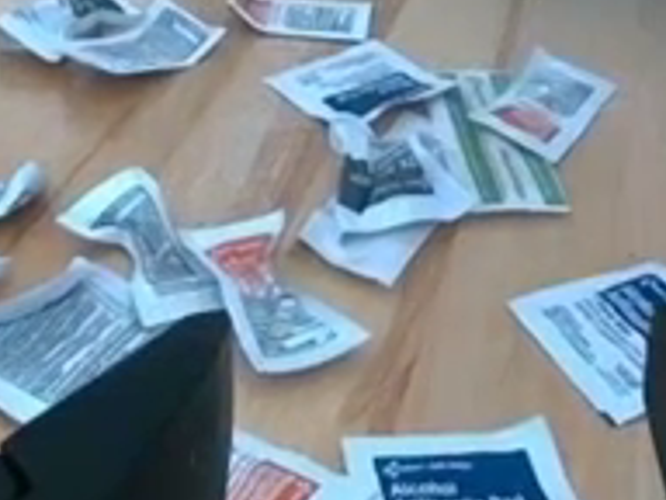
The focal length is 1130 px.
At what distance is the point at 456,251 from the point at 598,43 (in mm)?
146

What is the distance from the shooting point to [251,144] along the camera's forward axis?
0.366m

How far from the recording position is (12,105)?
38.0cm

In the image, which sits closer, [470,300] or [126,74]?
[470,300]

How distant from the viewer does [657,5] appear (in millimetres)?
460

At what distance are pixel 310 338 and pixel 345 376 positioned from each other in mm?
13

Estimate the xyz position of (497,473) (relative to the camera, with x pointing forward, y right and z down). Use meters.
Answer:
(0.262, 0.037, 0.050)

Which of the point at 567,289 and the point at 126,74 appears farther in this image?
the point at 126,74

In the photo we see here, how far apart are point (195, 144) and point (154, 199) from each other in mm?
41

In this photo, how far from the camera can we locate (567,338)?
0.299 m

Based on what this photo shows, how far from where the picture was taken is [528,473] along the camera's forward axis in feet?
0.861

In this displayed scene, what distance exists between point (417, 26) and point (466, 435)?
212mm

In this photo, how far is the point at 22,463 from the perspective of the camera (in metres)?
0.074

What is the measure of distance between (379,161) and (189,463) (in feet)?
0.866

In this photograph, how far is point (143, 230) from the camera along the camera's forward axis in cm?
32.0

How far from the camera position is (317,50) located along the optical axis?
0.418 m

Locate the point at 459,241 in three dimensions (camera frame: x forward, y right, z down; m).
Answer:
(0.330, 0.037, -0.003)

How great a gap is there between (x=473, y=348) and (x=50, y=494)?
0.764 ft

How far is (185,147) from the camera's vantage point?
1.197 feet

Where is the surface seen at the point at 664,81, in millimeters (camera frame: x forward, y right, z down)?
(410, 121, -62)
